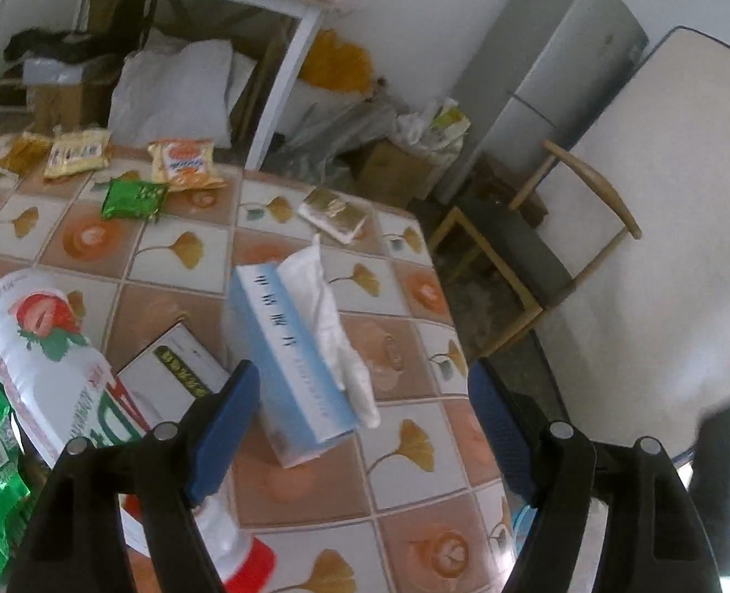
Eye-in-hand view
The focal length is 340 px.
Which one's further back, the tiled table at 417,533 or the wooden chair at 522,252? The wooden chair
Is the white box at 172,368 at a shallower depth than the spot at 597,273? Yes
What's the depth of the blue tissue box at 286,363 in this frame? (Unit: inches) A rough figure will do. 8 in
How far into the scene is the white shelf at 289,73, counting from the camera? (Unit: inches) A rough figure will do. 25 in
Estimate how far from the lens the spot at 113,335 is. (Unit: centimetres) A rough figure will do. 21 cm
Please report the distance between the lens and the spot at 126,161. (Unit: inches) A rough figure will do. 13 in
